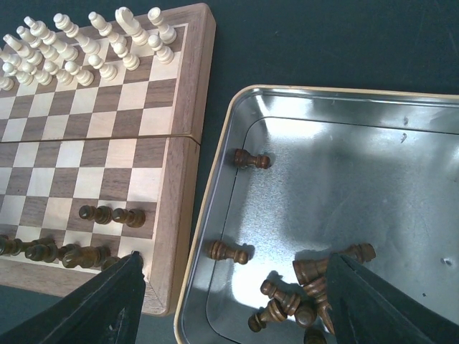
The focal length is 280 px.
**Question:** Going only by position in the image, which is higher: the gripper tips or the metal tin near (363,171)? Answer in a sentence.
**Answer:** The metal tin near (363,171) is higher in the image.

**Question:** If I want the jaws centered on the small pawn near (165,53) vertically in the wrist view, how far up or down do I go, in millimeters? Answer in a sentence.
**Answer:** According to the wrist camera, the small pawn near (165,53) sits relative to the claw's center line at 58 mm up.

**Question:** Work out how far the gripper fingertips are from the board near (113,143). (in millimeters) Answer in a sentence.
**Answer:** The straight-line distance between the gripper tips and the board near (113,143) is 209 mm.

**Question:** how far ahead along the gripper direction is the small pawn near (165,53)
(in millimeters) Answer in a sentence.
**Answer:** The forward offset of the small pawn near (165,53) from the gripper's fingertips along the approach axis is 213 mm.

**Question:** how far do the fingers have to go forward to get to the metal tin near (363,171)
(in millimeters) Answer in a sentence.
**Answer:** For the fingertips to be even with the metal tin near (363,171), the arm must advance 121 mm.

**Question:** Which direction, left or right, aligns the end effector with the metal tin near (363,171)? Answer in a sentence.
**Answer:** To grasp the metal tin near (363,171), the jaws have to slide right.

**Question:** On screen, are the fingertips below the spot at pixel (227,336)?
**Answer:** No.

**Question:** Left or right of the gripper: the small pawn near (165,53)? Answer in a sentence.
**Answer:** In this image, the small pawn near (165,53) sits on the gripper's left.

